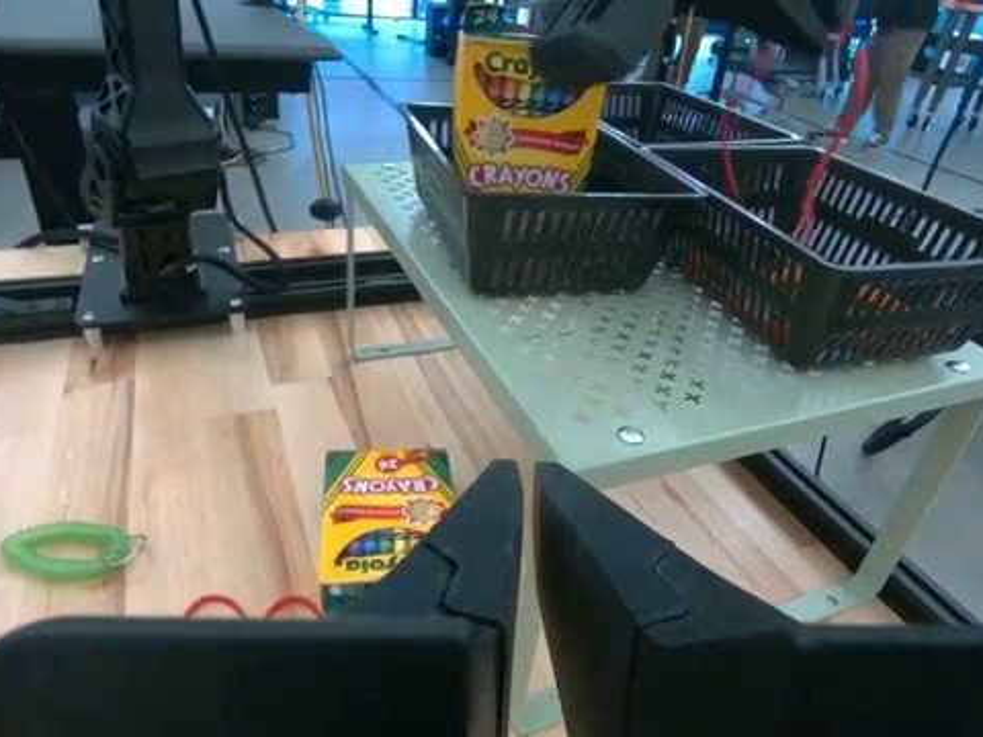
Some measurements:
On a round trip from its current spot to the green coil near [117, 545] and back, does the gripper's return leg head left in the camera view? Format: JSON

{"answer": "no"}

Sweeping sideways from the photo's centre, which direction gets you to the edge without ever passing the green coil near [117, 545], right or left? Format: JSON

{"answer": "right"}

